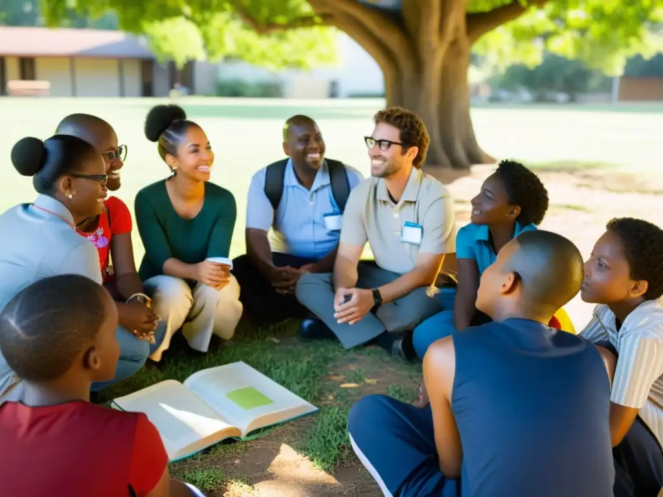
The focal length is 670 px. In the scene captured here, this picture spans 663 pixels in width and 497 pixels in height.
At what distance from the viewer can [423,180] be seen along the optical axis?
397cm

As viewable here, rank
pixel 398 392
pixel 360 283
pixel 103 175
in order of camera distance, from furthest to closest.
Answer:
pixel 360 283 → pixel 398 392 → pixel 103 175

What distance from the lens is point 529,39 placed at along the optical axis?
1598 cm

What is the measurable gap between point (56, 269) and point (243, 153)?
1227 cm

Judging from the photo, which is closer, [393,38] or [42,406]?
[42,406]

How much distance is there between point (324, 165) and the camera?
4.48 m

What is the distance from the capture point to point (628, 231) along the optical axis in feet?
8.04

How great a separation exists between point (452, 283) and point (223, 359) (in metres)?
1.46

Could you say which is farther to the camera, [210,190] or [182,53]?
[182,53]

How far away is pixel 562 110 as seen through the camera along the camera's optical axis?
110ft

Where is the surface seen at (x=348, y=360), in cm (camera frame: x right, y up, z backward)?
(10, -67, -396)

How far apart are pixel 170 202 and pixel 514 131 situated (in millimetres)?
19041

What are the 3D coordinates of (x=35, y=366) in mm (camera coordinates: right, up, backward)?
(-703, -281, -1583)

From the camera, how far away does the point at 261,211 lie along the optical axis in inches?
175

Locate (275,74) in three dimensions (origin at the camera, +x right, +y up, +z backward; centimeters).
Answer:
(-382, 1186, -4538)

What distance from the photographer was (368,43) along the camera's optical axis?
11242mm

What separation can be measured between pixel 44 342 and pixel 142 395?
5.38 feet

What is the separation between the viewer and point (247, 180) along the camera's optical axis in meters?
11.0

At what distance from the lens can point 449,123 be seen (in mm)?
12219

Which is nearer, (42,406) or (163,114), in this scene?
(42,406)

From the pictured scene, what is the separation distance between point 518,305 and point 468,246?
1.53 m

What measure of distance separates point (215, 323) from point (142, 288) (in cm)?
54

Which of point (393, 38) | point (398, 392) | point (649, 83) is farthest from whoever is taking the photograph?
point (649, 83)
